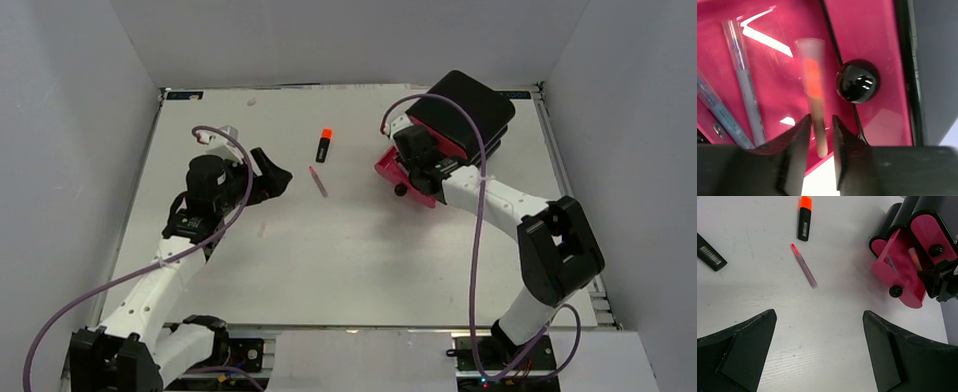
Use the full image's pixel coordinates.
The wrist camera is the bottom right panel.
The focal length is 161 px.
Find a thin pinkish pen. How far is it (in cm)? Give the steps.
Pixel: (805, 266)
Edges: (791, 243), (815, 288)
Span in pixels = sqrt((815 - 791)**2 + (288 - 243)**2) = 51 px
Physical span ~ 10.7 cm
Distance = focal length * physical span / span in pixels = 161 * 10.7 / 51 = 33.8 cm
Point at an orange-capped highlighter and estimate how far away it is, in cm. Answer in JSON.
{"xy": [804, 219], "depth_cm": 35.2}
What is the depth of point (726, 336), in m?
0.083
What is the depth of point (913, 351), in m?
0.065
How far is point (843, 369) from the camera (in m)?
0.361
